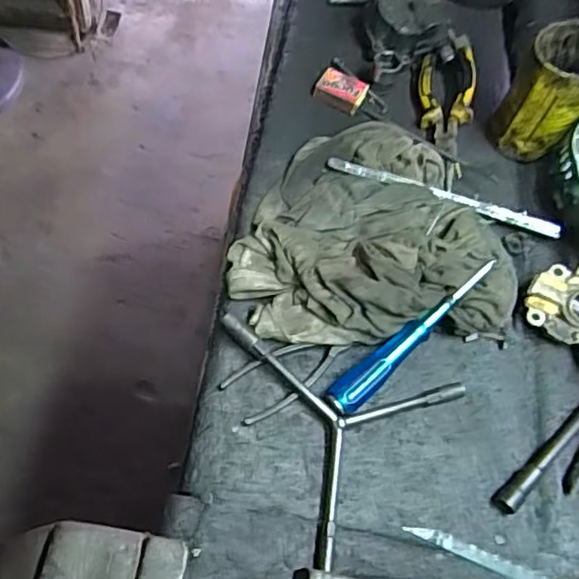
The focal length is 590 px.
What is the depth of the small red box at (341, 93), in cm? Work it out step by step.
Opposite edges: (318, 78), (364, 102)
Actual size across the view ≈ 5.9 cm
Apparent size = √((364 - 318)² + (102 - 78)²) = 52 px
Distance from the camera = focal length × actual size / apparent size = 590 × 5.9 / 52 = 66.9 cm
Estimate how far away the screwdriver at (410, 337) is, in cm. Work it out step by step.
Opposite edges: (494, 258), (339, 413)
Actual size across the view ≈ 18.9 cm
Apparent size = √((494 - 339)² + (413 - 258)²) = 219 px
Distance from the camera = focal length × actual size / apparent size = 590 × 18.9 / 219 = 50.9 cm
